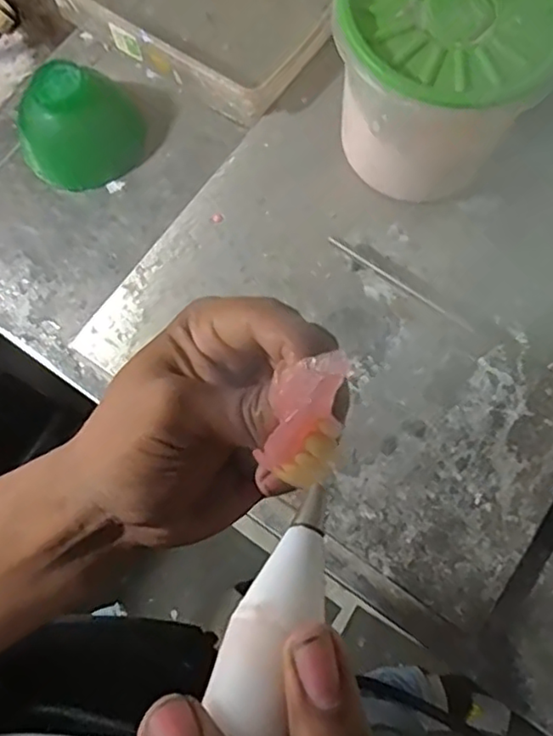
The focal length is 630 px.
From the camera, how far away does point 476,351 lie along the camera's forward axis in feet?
1.82

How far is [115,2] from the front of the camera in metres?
0.65

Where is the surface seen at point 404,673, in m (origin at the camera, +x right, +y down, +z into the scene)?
(0.256, 0.607, 1.272)

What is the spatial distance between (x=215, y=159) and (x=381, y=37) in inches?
8.77

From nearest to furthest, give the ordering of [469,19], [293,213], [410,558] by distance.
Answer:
[469,19] < [410,558] < [293,213]

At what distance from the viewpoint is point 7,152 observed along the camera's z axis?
63.8 centimetres

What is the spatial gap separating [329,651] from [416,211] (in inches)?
19.79

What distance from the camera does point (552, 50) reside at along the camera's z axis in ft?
1.45

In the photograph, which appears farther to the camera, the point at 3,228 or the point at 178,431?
the point at 3,228

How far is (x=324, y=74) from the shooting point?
61.7cm

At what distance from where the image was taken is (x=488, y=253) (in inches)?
22.14

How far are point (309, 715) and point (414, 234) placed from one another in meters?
0.50

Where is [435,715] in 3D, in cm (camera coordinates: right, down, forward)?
(31.2, 67.9, 125.4)

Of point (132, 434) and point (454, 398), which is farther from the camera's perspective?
point (454, 398)

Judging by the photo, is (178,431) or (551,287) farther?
(551,287)

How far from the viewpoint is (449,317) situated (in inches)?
22.21

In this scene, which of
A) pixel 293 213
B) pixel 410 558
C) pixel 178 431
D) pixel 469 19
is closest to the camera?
pixel 178 431

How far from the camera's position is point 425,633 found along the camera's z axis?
52.0 centimetres

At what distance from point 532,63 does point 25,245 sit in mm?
467

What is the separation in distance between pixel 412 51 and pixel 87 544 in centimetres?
39.0

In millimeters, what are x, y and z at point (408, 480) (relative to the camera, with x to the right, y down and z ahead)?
(111, 94, 533)

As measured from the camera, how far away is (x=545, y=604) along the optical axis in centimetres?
52.4

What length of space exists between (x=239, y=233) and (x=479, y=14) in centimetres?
26.6
